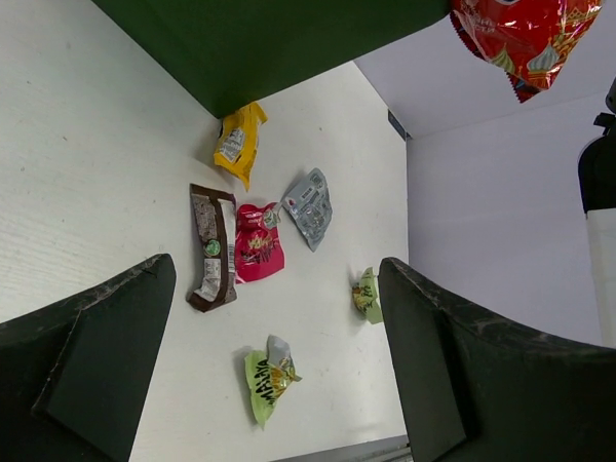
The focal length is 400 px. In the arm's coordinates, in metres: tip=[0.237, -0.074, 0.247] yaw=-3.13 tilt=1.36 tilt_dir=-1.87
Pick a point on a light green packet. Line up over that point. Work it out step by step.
Light green packet: at (270, 370)
Going straight down, the gripper lands at: (7, 300)
Error right in the image ≈ 0.265 m
Error up in the image ≈ -0.053 m
Image right, in the arm's axes = (cos(yaw), sin(yaw)) = (cos(-3.13), sin(-3.13)) = (-1.000, -0.012)
Image up, in the arm's axes = (-sin(yaw), cos(yaw)) = (0.012, -1.000)
Move = error right · image right + error up · image up = 0.265 · (-1.000, -0.012) + (-0.053) · (0.012, -1.000) = (-0.266, 0.050) m
New position = tip + move = (0.237, -0.074) + (-0.266, 0.050) = (-0.029, -0.024) m
Length of the move = √((-0.266)² + 0.050²) = 0.271 m
Lined up already (within 0.02 m)? 0.271 ≥ 0.02, so no
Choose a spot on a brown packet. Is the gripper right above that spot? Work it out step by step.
Brown packet: at (213, 205)
Going straight down, the gripper lands at: (7, 300)
Error right in the image ≈ 0.169 m
Error up in the image ≈ 0.116 m
Image right, in the arm's axes = (cos(yaw), sin(yaw)) = (cos(-3.13), sin(-3.13)) = (-1.000, -0.012)
Image up, in the arm's axes = (-sin(yaw), cos(yaw)) = (0.012, -1.000)
Move = error right · image right + error up · image up = 0.169 · (-1.000, -0.012) + 0.116 · (0.012, -1.000) = (-0.168, -0.118) m
New position = tip + move = (0.237, -0.074) + (-0.168, -0.118) = (0.069, -0.192) m
Length of the move = √((-0.168)² + (-0.118)²) = 0.205 m
Lined up (within 0.02 m)? 0.205 ≥ 0.02, so no
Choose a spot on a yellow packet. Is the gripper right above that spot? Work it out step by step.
Yellow packet: at (236, 149)
Going straight down, the gripper lands at: (7, 300)
Error right in the image ≈ 0.173 m
Error up in the image ≈ 0.178 m
Image right, in the arm's axes = (cos(yaw), sin(yaw)) = (cos(-3.13), sin(-3.13)) = (-1.000, -0.012)
Image up, in the arm's axes = (-sin(yaw), cos(yaw)) = (0.012, -1.000)
Move = error right · image right + error up · image up = 0.173 · (-1.000, -0.012) + 0.178 · (0.012, -1.000) = (-0.171, -0.180) m
New position = tip + move = (0.237, -0.074) + (-0.171, -0.180) = (0.066, -0.254) m
Length of the move = √((-0.171)² + (-0.180)²) = 0.248 m
Lined up (within 0.02 m)? 0.248 ≥ 0.02, so no
